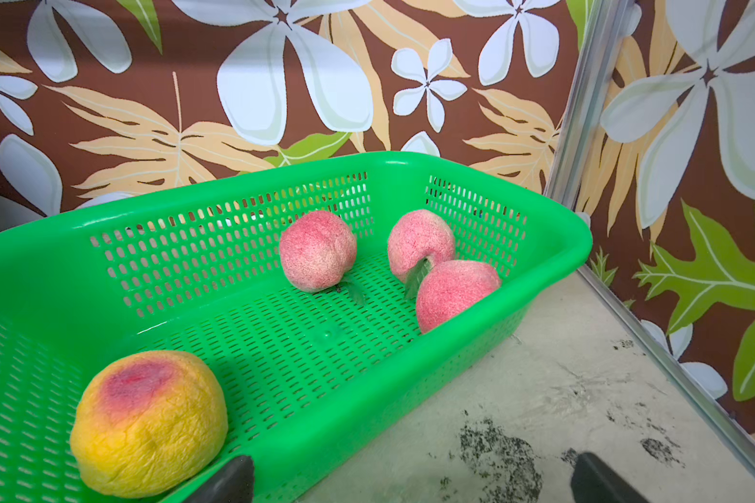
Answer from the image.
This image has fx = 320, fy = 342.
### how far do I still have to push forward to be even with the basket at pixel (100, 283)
It's 16.5 cm.

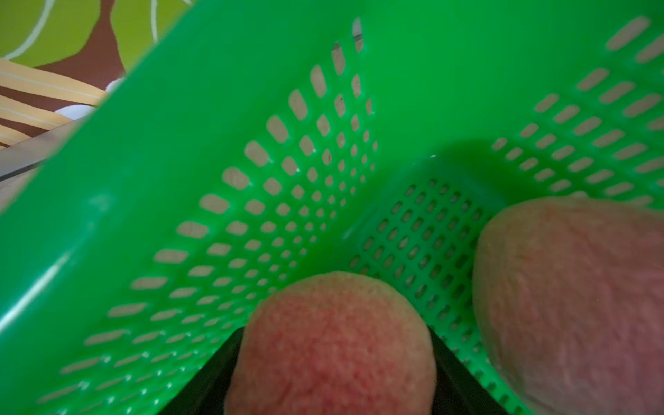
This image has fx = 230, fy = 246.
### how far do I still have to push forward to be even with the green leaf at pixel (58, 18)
It's 9.9 cm.

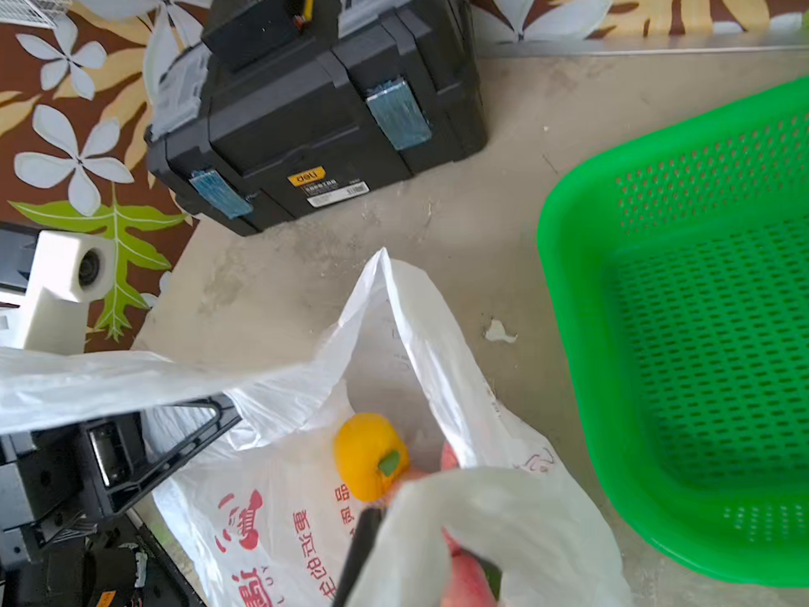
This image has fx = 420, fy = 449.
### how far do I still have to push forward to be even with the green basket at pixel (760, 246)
It's 25.6 cm.

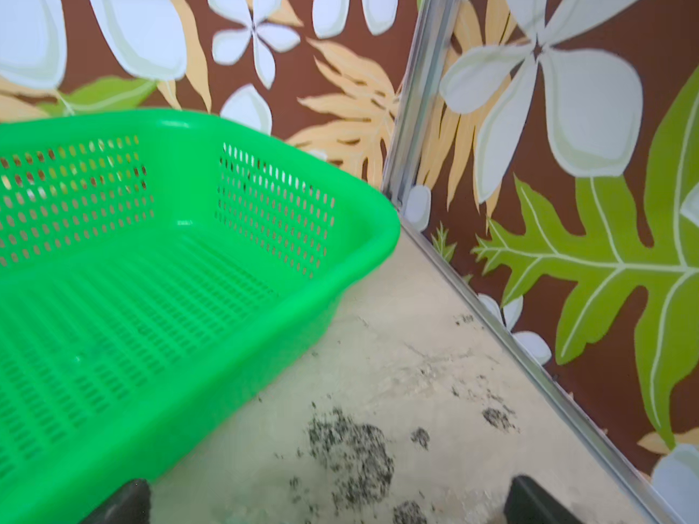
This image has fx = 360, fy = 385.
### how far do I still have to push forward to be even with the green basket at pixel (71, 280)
It's 19.2 cm.

